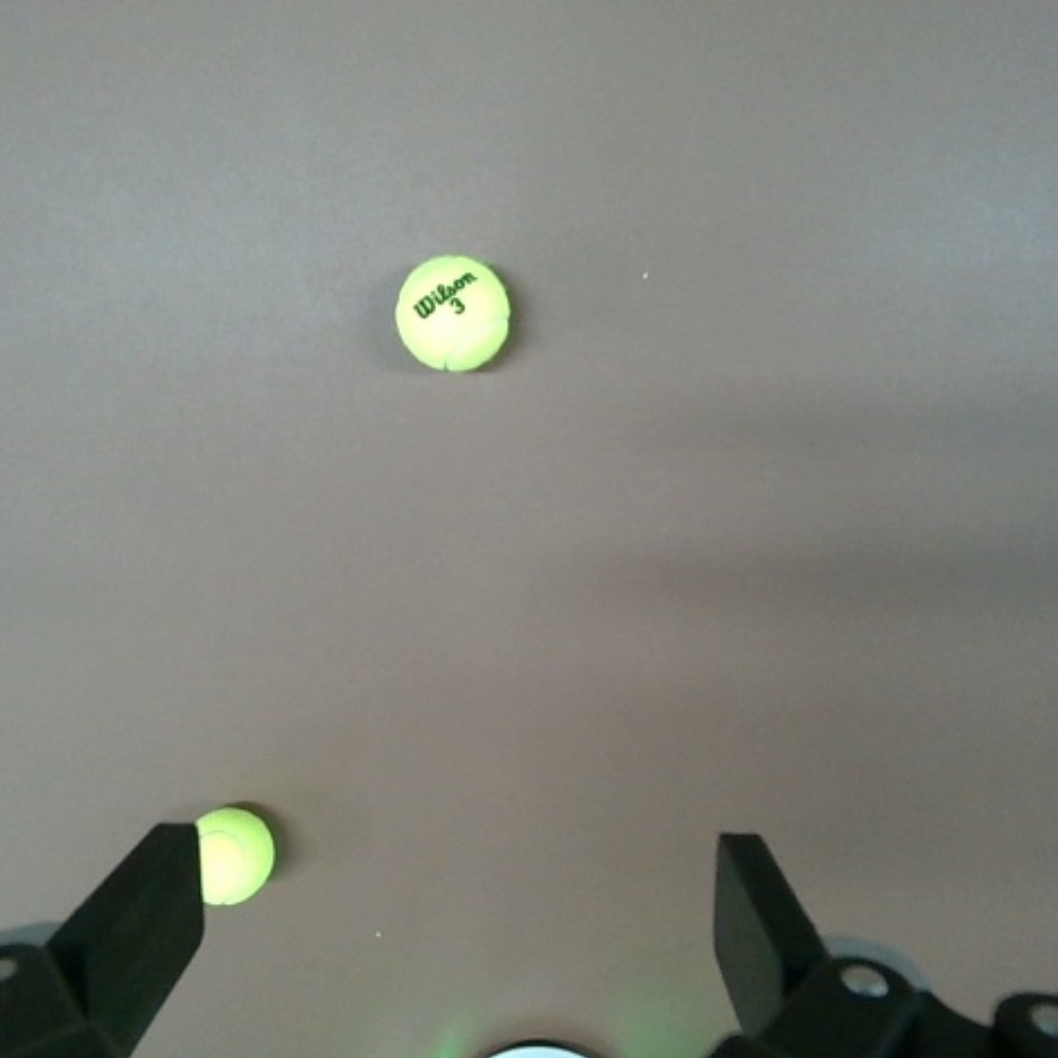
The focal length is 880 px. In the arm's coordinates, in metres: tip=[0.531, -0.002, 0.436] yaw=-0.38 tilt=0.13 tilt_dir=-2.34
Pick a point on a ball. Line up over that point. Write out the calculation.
Ball: pixel (454, 310)
Going straight down, the gripper lands at: (531, 506)
Gap right in the image ~ -0.039 m
Gap up in the image ~ 0.127 m
Image right, in the arm's axes = (cos(yaw), sin(yaw)) = (cos(-0.38), sin(-0.38)) = (0.929, -0.371)
Image up, in the arm's axes = (-sin(yaw), cos(yaw)) = (0.371, 0.929)
Move = gap right * image right + gap up * image up = -0.039 * (0.929, -0.371) + 0.127 * (0.371, 0.929) = (0.011, 0.132) m
Target = tip + move = (0.531, -0.002) + (0.011, 0.132) = (0.542, 0.130) m
Distance to move = sqrt(0.011**2 + 0.132**2) = 0.132 m
Lined up already (within 0.02 m)? 0.132 >= 0.02, so no
